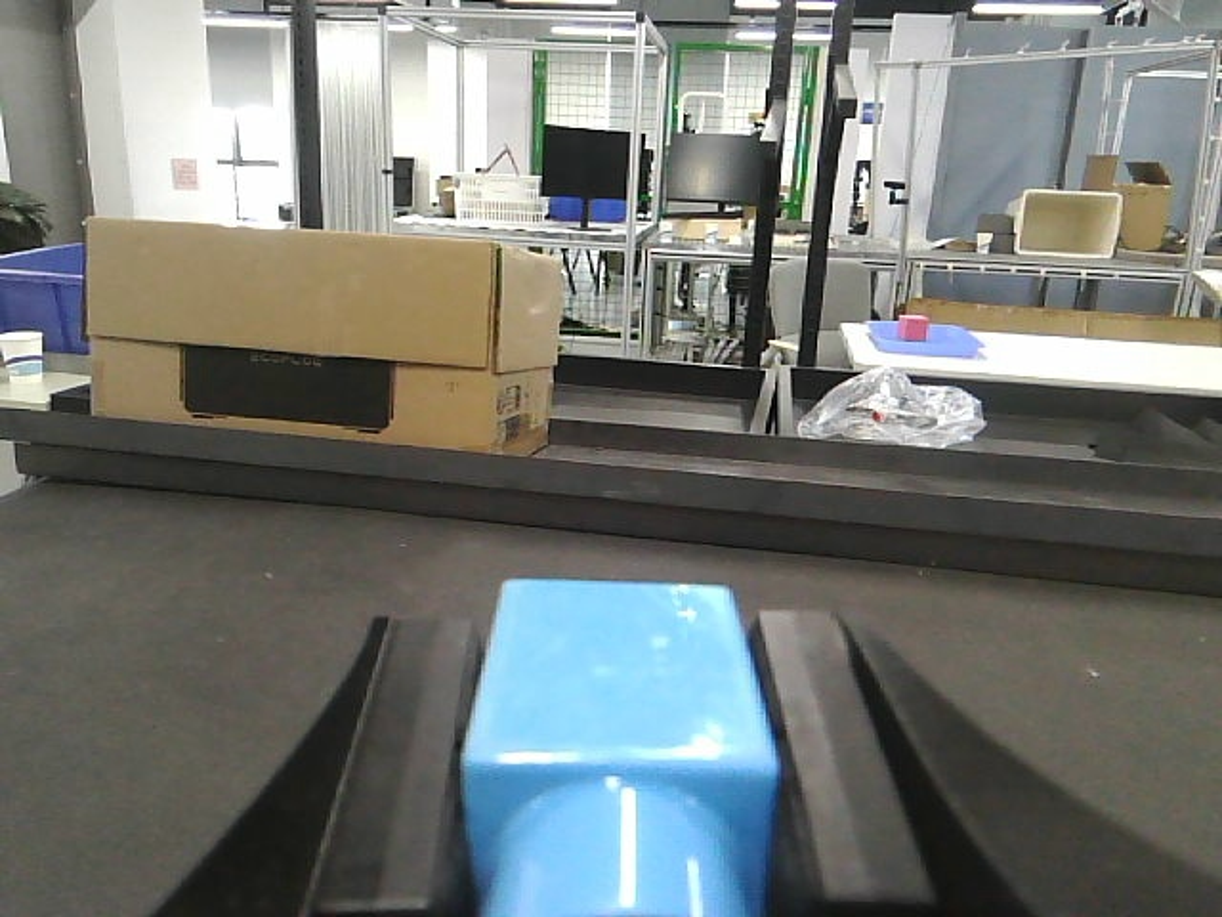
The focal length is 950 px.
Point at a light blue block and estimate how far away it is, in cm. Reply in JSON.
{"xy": [621, 669], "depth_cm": 9.9}
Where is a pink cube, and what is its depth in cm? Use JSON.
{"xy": [915, 325], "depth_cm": 215.3}
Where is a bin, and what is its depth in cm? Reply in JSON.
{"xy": [39, 287], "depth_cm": 165.3}
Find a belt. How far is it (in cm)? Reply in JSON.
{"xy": [193, 612], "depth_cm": 77.7}
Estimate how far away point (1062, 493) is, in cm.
104.3
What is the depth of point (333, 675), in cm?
69.0
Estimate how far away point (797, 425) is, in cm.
161.8
